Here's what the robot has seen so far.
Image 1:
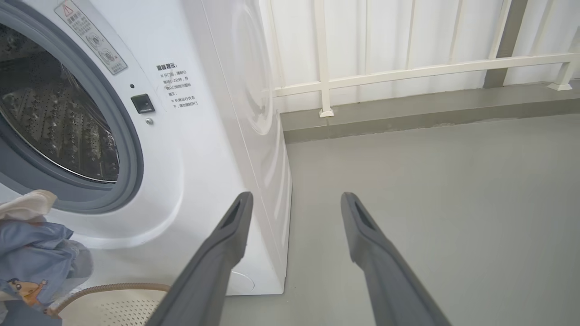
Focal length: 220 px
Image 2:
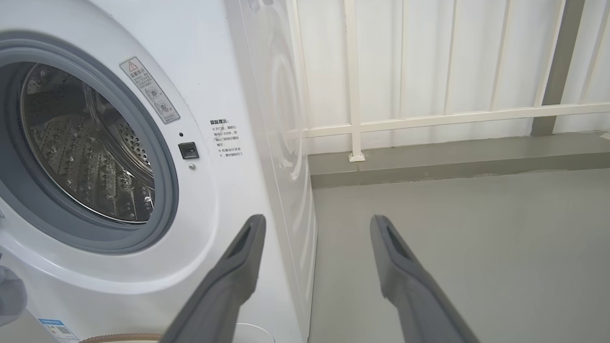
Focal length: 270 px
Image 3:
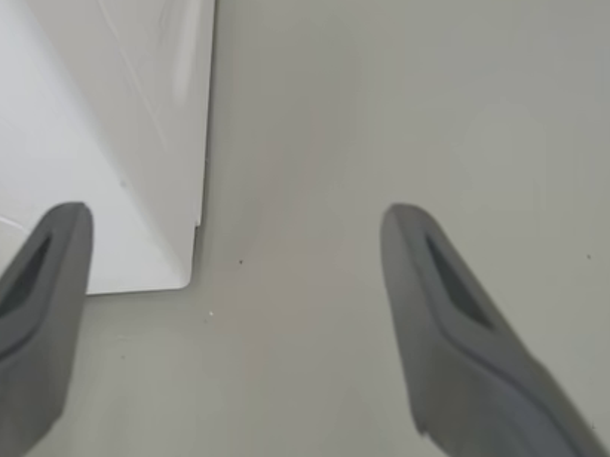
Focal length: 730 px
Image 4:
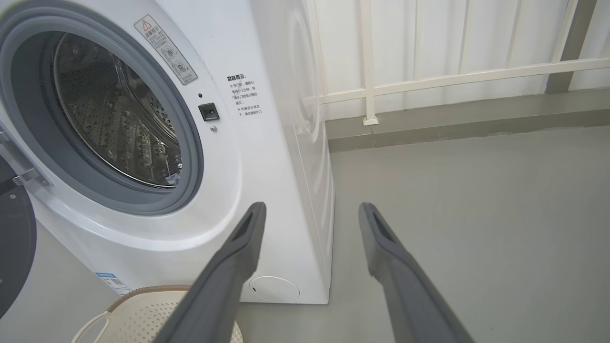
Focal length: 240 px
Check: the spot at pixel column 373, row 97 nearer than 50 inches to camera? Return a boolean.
True

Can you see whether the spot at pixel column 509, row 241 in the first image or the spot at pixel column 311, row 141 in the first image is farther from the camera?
Of the pair the spot at pixel column 509, row 241 in the first image and the spot at pixel column 311, row 141 in the first image, the one farther out is the spot at pixel column 311, row 141 in the first image.

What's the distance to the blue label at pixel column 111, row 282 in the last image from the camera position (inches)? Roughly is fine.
The distance between the camera and the blue label at pixel column 111, row 282 in the last image comes out to 22 inches.

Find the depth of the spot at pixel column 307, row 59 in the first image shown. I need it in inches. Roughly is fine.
The camera is separated from the spot at pixel column 307, row 59 in the first image shown by 38 inches.

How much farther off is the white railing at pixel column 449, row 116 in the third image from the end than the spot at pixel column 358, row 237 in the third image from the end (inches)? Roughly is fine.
Measured from the camera, the white railing at pixel column 449, row 116 in the third image from the end sits behind the spot at pixel column 358, row 237 in the third image from the end by 9 inches.

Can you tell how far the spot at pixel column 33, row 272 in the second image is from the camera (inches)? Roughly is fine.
The spot at pixel column 33, row 272 in the second image lies at roughly 18 inches from the camera.

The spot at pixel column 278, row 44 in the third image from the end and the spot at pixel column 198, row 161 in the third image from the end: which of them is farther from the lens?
Of the spot at pixel column 278, row 44 in the third image from the end and the spot at pixel column 198, row 161 in the third image from the end, the one farther from the camera is the spot at pixel column 278, row 44 in the third image from the end.

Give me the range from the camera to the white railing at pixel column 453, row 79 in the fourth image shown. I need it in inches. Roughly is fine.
Seen from the camera, the white railing at pixel column 453, row 79 in the fourth image shown lies at a depth of 36 inches.

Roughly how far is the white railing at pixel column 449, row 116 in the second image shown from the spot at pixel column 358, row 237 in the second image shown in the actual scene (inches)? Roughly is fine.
In the real scene, the white railing at pixel column 449, row 116 in the second image shown and the spot at pixel column 358, row 237 in the second image shown are separated by 25 inches, point to point.

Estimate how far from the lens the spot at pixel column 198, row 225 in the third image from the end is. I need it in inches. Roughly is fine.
The camera is separated from the spot at pixel column 198, row 225 in the third image from the end by 15 inches.

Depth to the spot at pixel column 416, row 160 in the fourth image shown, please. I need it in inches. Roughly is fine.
The camera is separated from the spot at pixel column 416, row 160 in the fourth image shown by 35 inches.

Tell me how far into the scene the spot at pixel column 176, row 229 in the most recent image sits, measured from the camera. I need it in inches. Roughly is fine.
The scene depth at the spot at pixel column 176, row 229 in the most recent image is 17 inches.

